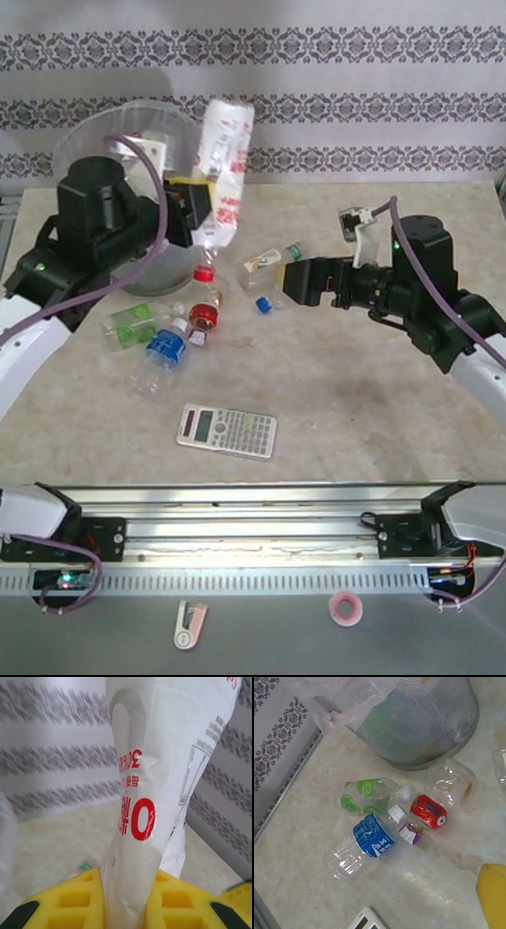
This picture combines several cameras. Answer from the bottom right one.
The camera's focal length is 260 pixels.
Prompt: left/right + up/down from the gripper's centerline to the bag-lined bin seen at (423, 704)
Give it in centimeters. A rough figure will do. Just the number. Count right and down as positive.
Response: +11, -1

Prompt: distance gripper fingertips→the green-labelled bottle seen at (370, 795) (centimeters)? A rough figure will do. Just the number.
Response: 37

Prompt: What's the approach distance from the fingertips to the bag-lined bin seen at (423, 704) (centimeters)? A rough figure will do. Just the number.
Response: 31

